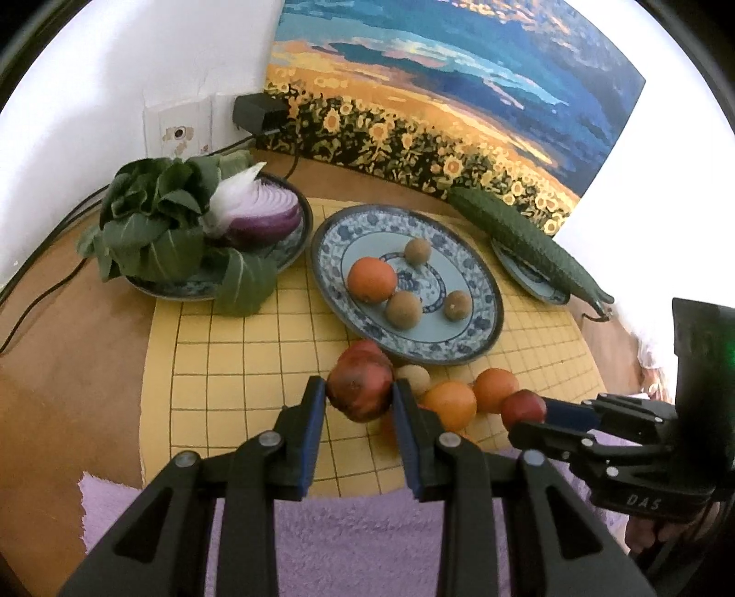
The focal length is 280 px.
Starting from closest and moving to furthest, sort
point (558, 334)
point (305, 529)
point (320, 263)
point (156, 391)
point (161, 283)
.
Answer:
1. point (305, 529)
2. point (156, 391)
3. point (161, 283)
4. point (320, 263)
5. point (558, 334)

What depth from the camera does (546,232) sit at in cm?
37.7

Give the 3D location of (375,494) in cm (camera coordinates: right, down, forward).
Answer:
(1.2, 10.7, 13.8)

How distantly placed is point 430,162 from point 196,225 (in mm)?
317

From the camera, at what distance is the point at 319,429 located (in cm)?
9.8

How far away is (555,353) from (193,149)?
19.43 inches

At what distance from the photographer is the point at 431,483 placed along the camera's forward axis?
6.4 centimetres

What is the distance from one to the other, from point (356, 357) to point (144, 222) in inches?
5.52

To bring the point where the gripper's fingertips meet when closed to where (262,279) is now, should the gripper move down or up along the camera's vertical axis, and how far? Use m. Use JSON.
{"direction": "up", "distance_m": 0.056}

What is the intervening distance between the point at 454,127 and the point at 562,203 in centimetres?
21.4

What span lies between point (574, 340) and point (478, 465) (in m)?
0.33

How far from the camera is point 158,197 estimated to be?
119 millimetres

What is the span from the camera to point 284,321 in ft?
0.62

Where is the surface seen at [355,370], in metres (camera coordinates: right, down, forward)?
(0.000, 0.024, 0.115)

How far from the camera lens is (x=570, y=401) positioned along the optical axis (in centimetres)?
21.8

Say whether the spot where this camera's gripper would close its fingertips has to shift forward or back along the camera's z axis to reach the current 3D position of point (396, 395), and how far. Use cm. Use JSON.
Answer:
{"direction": "back", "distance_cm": 2.1}

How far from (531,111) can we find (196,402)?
0.46 metres

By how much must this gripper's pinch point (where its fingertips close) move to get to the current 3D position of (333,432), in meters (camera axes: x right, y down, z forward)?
(-0.012, 0.037, 0.025)

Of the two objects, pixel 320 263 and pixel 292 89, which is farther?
pixel 292 89

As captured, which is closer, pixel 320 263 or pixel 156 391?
pixel 156 391

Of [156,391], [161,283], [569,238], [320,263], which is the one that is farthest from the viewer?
[569,238]

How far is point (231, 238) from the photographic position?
170 mm

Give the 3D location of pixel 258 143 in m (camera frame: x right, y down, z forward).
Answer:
(-0.139, -0.244, 0.336)

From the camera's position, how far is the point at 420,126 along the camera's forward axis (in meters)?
0.30

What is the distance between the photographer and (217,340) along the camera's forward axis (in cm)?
16.8

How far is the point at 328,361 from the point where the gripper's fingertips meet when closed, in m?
0.05

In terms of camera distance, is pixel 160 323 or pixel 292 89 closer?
pixel 160 323
